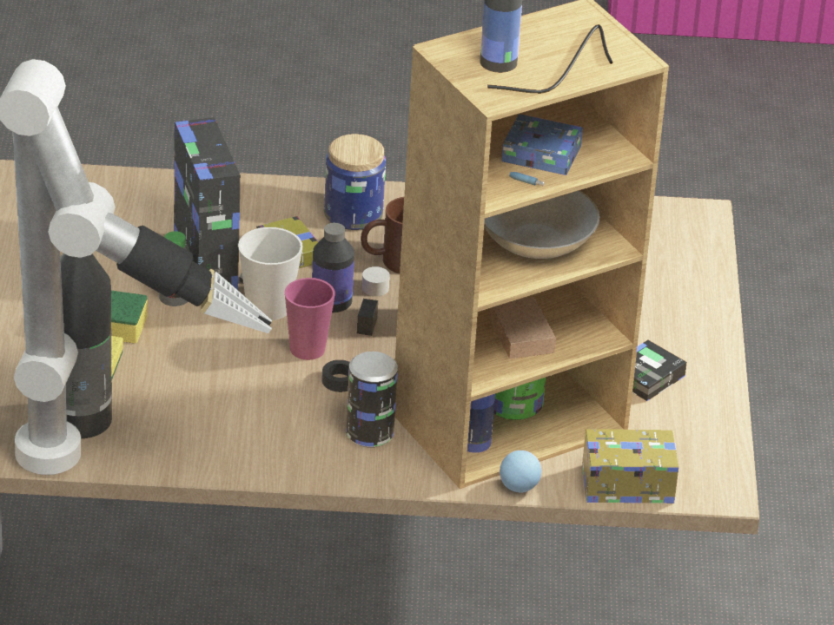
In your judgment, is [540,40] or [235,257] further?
[235,257]

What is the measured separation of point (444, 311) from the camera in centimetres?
432.9

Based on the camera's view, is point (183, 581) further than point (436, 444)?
Yes

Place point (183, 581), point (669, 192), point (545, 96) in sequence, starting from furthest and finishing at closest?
point (669, 192) > point (183, 581) > point (545, 96)

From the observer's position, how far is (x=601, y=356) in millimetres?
4437

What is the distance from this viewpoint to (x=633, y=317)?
4.435 m

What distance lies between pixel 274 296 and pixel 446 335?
16.80 inches

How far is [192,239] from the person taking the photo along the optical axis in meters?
4.723

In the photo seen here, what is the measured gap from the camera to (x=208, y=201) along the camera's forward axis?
15.238 ft

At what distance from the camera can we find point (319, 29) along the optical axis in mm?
6870

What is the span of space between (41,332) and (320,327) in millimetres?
479

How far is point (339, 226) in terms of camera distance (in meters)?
4.695

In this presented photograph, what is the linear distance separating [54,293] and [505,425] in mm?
680

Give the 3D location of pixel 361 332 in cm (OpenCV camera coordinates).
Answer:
(-7.9, 2.9, 470.1)

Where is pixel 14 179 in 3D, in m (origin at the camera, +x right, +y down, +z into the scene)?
(-0.611, -0.202, 4.974)

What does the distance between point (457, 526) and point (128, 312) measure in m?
1.123

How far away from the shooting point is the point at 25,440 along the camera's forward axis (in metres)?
4.418
